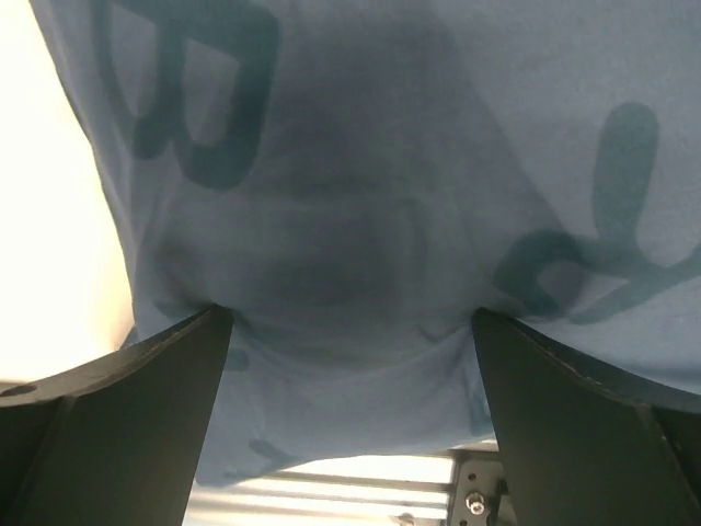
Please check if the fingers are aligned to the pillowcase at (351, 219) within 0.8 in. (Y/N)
N

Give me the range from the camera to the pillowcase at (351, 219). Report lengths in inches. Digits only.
5.1

